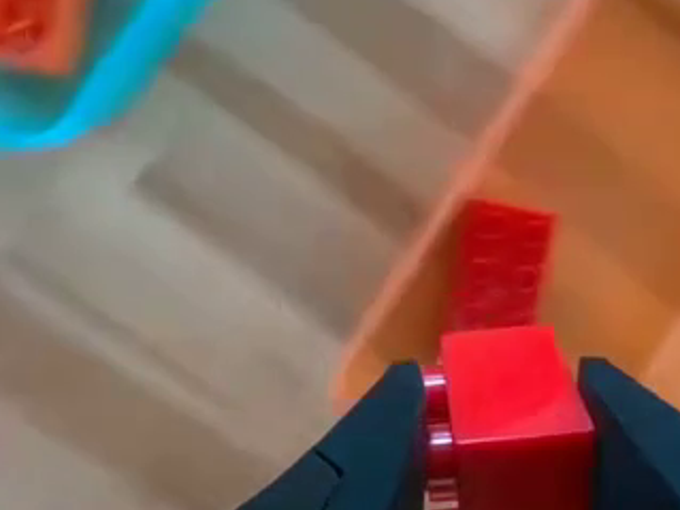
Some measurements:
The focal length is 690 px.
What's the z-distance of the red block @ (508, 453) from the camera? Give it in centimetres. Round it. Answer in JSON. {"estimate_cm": 8}
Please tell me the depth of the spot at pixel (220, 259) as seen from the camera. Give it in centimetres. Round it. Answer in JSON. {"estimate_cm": 26}
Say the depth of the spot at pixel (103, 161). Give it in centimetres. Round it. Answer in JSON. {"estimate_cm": 26}
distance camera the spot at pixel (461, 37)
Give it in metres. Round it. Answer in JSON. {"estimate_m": 0.25}
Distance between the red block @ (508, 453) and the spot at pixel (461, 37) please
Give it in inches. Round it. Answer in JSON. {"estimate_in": 8}
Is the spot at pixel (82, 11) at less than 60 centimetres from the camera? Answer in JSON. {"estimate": true}
